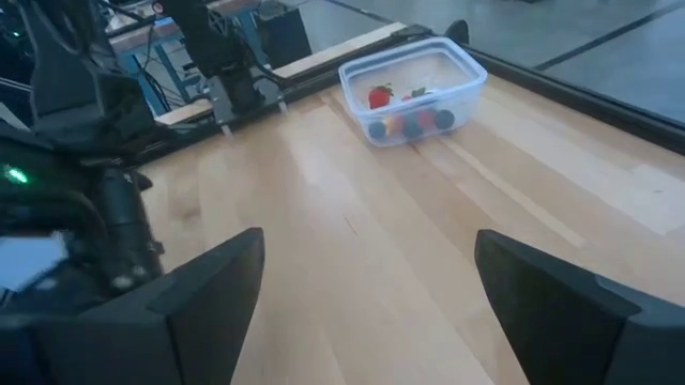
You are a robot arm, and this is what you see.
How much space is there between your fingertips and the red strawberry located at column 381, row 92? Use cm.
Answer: around 44.3 centimetres
